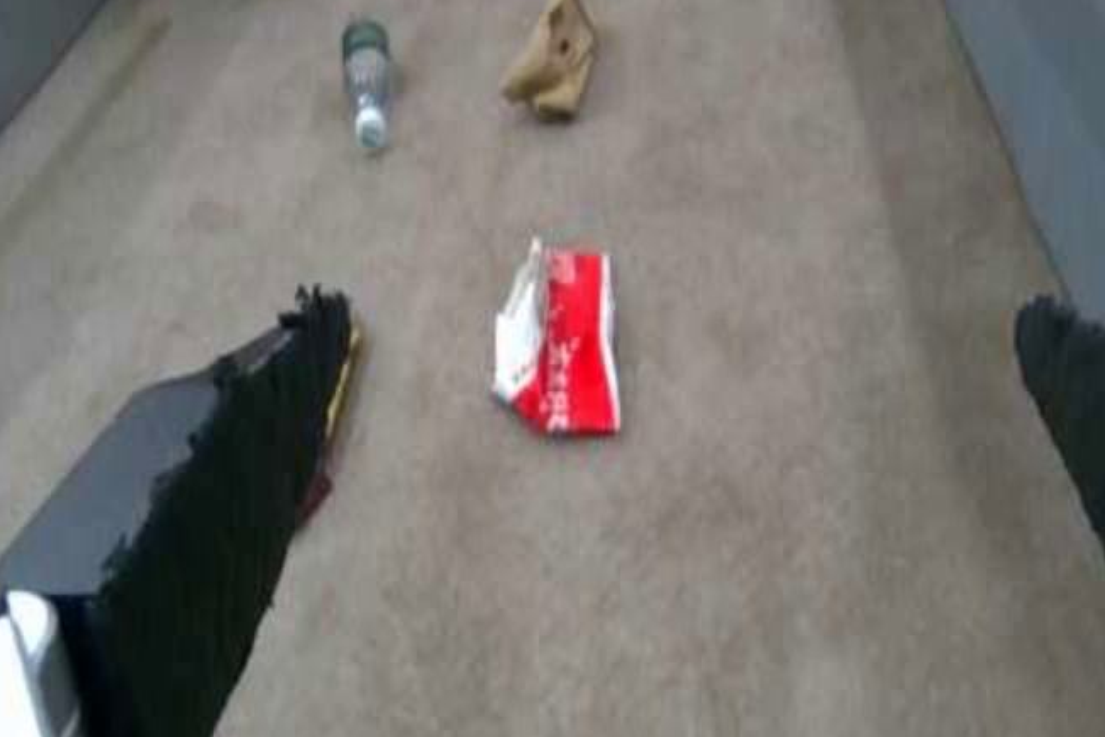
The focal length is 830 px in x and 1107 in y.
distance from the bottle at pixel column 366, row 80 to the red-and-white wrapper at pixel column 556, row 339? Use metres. 0.433 m
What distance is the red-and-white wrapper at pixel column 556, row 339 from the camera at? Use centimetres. 66.9 cm
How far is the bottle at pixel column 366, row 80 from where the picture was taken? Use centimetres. 95.1 cm
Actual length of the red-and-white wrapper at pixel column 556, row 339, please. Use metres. 0.159 m
